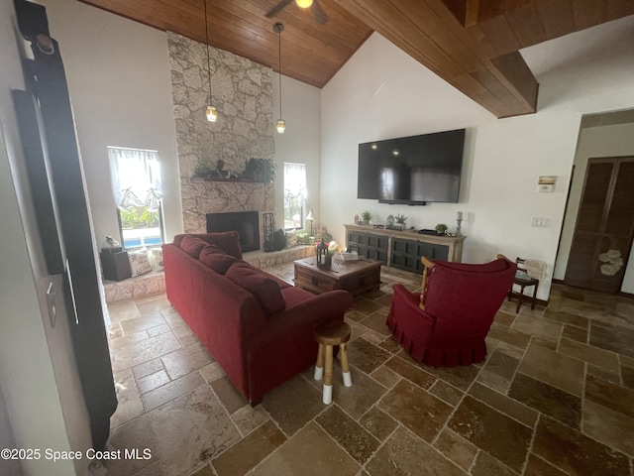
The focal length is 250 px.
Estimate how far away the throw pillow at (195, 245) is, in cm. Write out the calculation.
Edges: (182, 238), (201, 251)
True span ≈ 25.1 cm
Apparent span = √((201 − 182)² + (251 − 238)²) = 23 px
Distance = focal length × true span ÷ apparent span = 250 × 25.1 ÷ 23 = 272.8 cm
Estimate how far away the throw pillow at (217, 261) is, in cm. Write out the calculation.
Edges: (201, 250), (230, 267)
True span ≈ 30.1 cm
Apparent span = √((230 − 201)² + (267 − 250)²) = 34 px
Distance = focal length × true span ÷ apparent span = 250 × 30.1 ÷ 34 = 221.3 cm
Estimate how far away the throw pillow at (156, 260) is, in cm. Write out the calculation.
Edges: (155, 247), (156, 271)
True span ≈ 37.6 cm
Apparent span = √((156 − 155)² + (271 − 247)²) = 24 px
Distance = focal length × true span ÷ apparent span = 250 × 37.6 ÷ 24 = 391.7 cm
